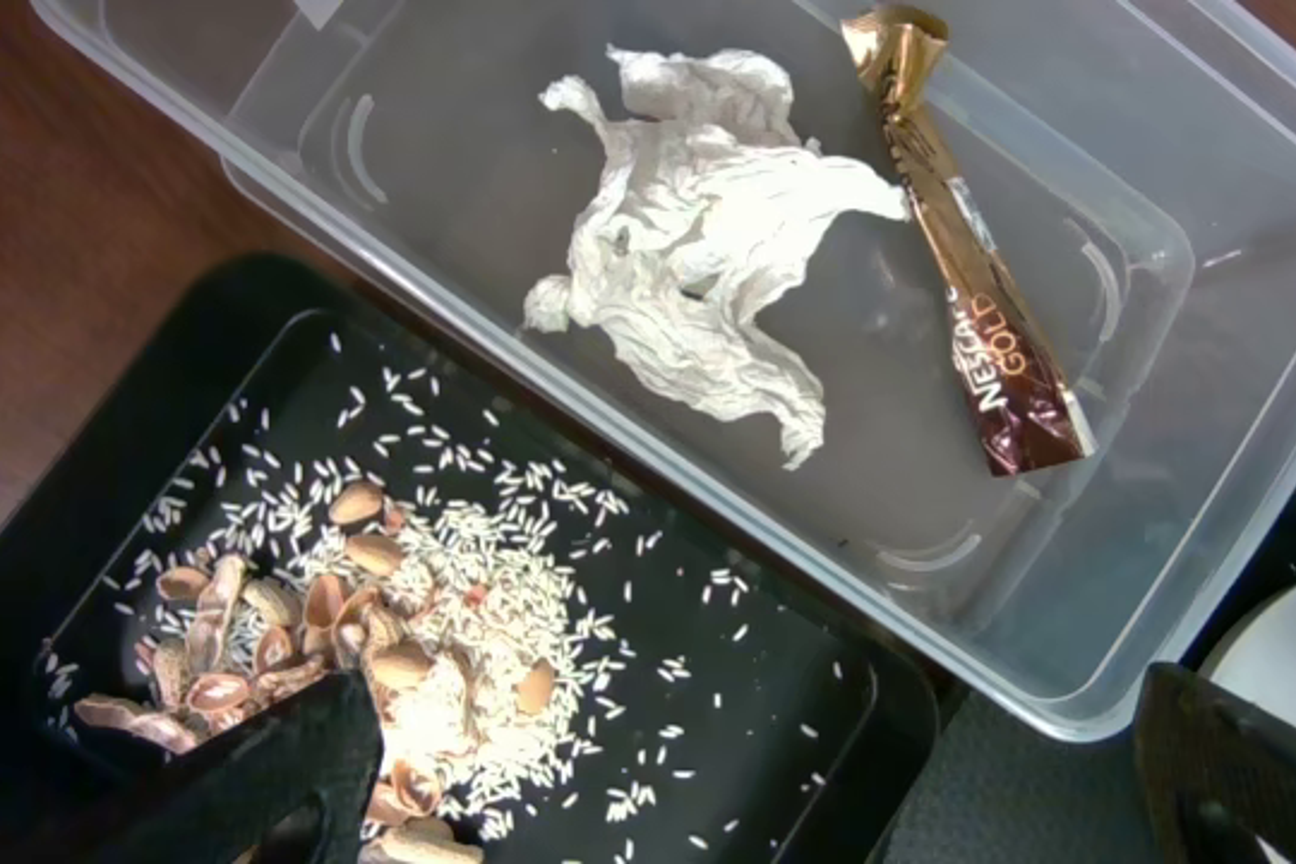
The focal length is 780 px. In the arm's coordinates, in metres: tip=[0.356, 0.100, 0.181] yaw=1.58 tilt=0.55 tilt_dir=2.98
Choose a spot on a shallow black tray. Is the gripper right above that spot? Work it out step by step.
Shallow black tray: pixel (241, 351)
Going straight down, the gripper lands at: (705, 573)
Error right in the image ≈ -0.160 m
Error up in the image ≈ 0.075 m
Image right, in the arm's axes = (cos(yaw), sin(yaw)) = (cos(1.58), sin(1.58)) = (-0.009, 1.000)
Image up, in the arm's axes = (-sin(yaw), cos(yaw)) = (-1.000, -0.009)
Move = error right × image right + error up × image up = -0.160 × (-0.009, 1.000) + 0.075 × (-1.000, -0.009) = (-0.074, -0.161) m
Target = tip + move = (0.356, 0.100) + (-0.074, -0.161) = (0.282, -0.061) m
Length of the move = √((-0.074)² + (-0.161)²) = 0.177 m
Lined up (within 0.02 m)? 0.177 ≥ 0.02, so no
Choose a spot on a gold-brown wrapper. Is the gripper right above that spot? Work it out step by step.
Gold-brown wrapper: pixel (1035, 433)
Going straight down, the gripper lands at: (705, 573)
Error right in the image ≈ 0.112 m
Error up in the image ≈ 0.050 m
Image right, in the arm's axes = (cos(yaw), sin(yaw)) = (cos(1.58), sin(1.58)) = (-0.009, 1.000)
Image up, in the arm's axes = (-sin(yaw), cos(yaw)) = (-1.000, -0.009)
Move = error right × image right + error up × image up = 0.112 × (-0.009, 1.000) + 0.050 × (-1.000, -0.009) = (-0.051, 0.112) m
Target = tip + move = (0.356, 0.100) + (-0.051, 0.112) = (0.305, 0.212) m
Length of the move = √((-0.051)² + 0.112²) = 0.123 m
Lined up (within 0.02 m)? 0.123 ≥ 0.02, so no
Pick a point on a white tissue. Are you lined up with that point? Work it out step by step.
White tissue: pixel (721, 200)
Going straight down, the gripper lands at: (705, 573)
Error right in the image ≈ 0.002 m
Error up in the image ≈ 0.119 m
Image right, in the arm's axes = (cos(yaw), sin(yaw)) = (cos(1.58), sin(1.58)) = (-0.009, 1.000)
Image up, in the arm's axes = (-sin(yaw), cos(yaw)) = (-1.000, -0.009)
Move = error right × image right + error up × image up = 0.002 × (-0.009, 1.000) + 0.119 × (-1.000, -0.009) = (-0.119, 0.001) m
Target = tip + move = (0.356, 0.100) + (-0.119, 0.001) = (0.237, 0.101) m
Length of the move = √((-0.119)² + 0.001²) = 0.119 m
Lined up (within 0.02 m)? 0.119 ≥ 0.02, so no
